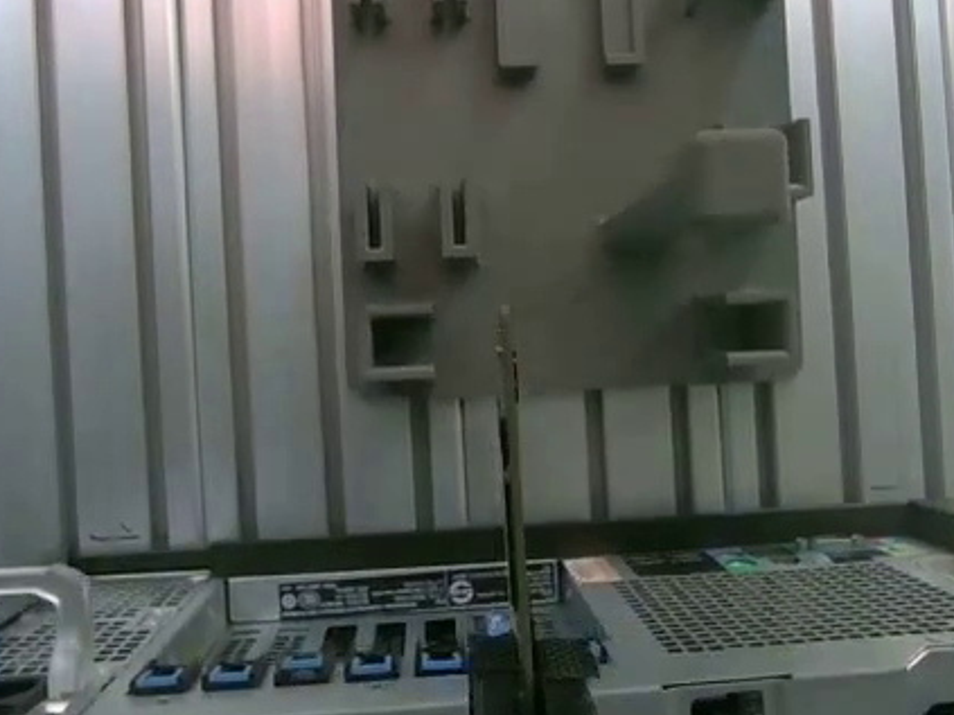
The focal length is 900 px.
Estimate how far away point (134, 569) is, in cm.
39.2
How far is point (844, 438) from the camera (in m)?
0.414
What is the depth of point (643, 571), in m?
0.360
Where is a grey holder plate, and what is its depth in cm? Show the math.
Location: (571, 147)
Endpoints: (340, 161), (809, 139)
Apparent size = sqrt((809 - 340)^2 + (161 - 139)^2) = 470 px
True size ≈ 20.1 cm
Distance from the camera = focal length * true size / apparent size = 900 * 20.1 / 470 = 38.5 cm
